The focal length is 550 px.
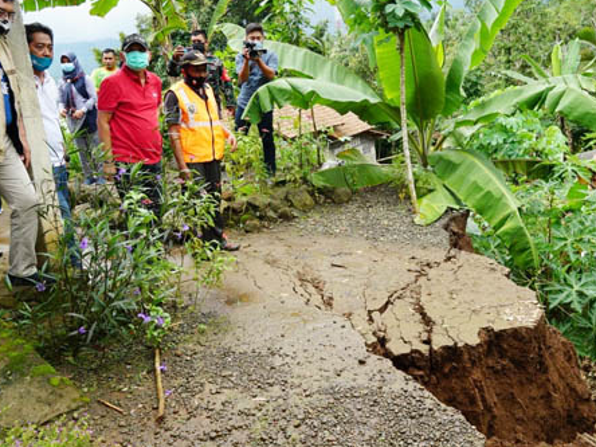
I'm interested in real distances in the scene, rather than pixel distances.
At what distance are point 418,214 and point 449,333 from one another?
238 cm

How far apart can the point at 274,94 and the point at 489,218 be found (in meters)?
2.62

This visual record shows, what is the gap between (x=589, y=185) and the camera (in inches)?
262

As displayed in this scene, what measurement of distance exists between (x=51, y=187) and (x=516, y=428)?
11.9 ft

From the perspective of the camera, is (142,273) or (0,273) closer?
(142,273)

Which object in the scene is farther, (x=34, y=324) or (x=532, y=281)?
(x=532, y=281)

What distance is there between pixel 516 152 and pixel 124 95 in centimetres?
509

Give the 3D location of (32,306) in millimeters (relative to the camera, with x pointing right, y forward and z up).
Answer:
(-1609, 3463, -506)

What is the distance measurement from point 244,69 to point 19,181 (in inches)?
136

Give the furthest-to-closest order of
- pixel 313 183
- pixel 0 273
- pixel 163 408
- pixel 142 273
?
pixel 313 183
pixel 0 273
pixel 142 273
pixel 163 408

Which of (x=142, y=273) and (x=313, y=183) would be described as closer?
(x=142, y=273)

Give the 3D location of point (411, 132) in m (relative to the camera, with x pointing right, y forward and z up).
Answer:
(1.47, 6.99, 1.18)

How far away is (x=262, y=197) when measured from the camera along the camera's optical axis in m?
5.97

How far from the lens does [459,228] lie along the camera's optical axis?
19.3ft

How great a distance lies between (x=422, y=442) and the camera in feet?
8.18

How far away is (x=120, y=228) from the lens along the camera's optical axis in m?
3.99

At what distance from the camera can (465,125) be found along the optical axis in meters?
6.66

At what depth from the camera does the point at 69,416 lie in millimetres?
2714

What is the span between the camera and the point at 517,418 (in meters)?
3.75

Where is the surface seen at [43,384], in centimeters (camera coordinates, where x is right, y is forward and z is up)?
(-126, 283, -80)

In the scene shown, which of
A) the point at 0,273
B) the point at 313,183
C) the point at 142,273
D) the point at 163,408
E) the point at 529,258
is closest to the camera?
the point at 163,408

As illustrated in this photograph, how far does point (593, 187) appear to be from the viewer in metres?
7.07

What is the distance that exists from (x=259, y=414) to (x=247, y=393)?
0.19 metres
